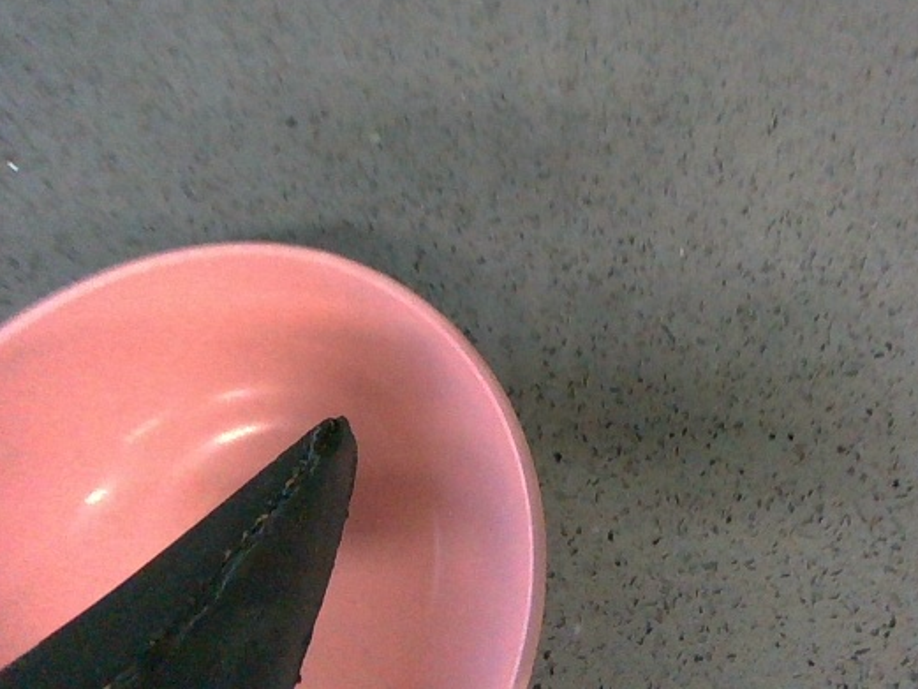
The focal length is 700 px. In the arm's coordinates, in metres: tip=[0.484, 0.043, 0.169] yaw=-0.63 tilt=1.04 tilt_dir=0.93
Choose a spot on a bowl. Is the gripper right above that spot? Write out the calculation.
Bowl: pixel (210, 425)
Going straight down, the gripper lands at: (578, 548)
Gap right in the image ≈ -0.100 m
Gap up in the image ≈ 0.027 m
Image right, in the arm's axes = (cos(yaw), sin(yaw)) = (cos(-0.63), sin(-0.63)) = (0.808, -0.589)
Image up, in the arm's axes = (-sin(yaw), cos(yaw)) = (0.589, 0.808)
Move = gap right * image right + gap up * image up = -0.100 * (0.808, -0.589) + 0.027 * (0.589, 0.808) = (-0.065, 0.081) m
Goal = tip + move = (0.484, 0.043) + (-0.065, 0.081) = (0.419, 0.124) m
Length of the move = sqrt((-0.065)^2 + 0.081^2) = 0.104 m
Lined up (within 0.02 m)? 0.104 >= 0.02, so no
